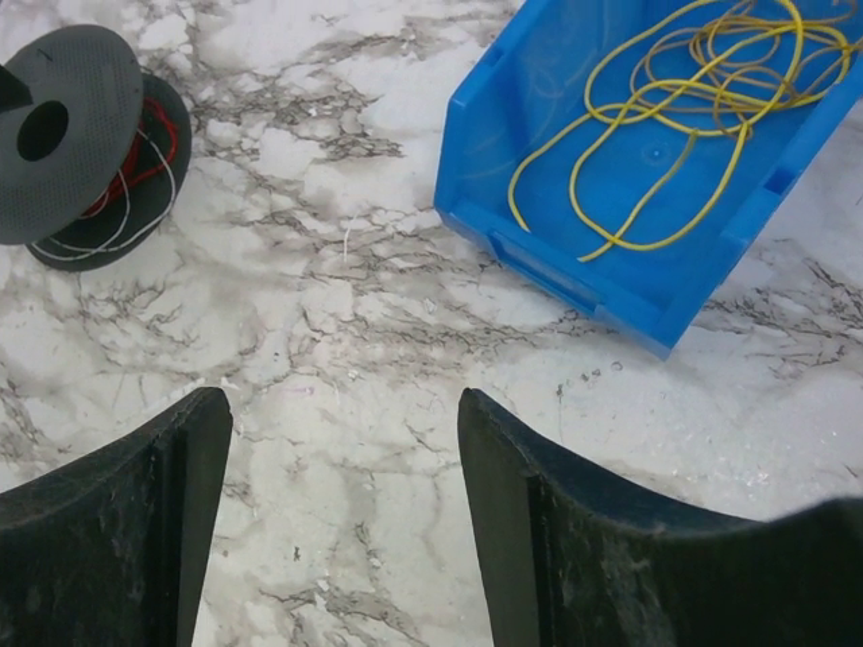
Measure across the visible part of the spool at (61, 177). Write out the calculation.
Actual size ≈ 16.8 cm
Opposite edges: (17, 245), (137, 62)
Size in the image = √((137 - 17)² + (245 - 62)²) = 219 px
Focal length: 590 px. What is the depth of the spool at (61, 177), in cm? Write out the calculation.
Depth = focal length · actual size / size in the image = 590 · 16.8 / 219 = 45.3 cm
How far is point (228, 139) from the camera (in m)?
0.49
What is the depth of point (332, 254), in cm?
42.5
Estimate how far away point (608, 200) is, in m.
0.36
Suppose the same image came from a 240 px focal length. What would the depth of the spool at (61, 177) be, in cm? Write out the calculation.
Depth = focal length · actual size / size in the image = 240 · 16.8 / 219 = 18.4 cm
